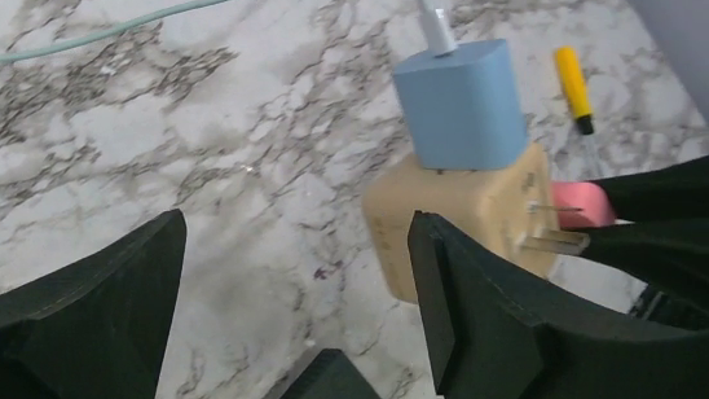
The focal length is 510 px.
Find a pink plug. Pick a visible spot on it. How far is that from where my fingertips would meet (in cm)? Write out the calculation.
Where the fingertips would meet: pixel (300, 225), depth ≈ 14.9 cm
Pink plug: pixel (582, 202), depth ≈ 21.5 cm
Ahead = object depth − fingertip depth = 21.5 − 14.9 = 6.6 cm
Right of the fingertips ≈ 11.7 cm
Down from the fingertips ≈ -0.1 cm
Total distance = √(ahead² + right² + down²) = √(6.6² + 11.7² + (-0.1)²) = 13.4 cm
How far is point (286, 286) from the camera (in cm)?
34.0
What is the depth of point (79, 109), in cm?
31.4
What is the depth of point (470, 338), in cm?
10.0
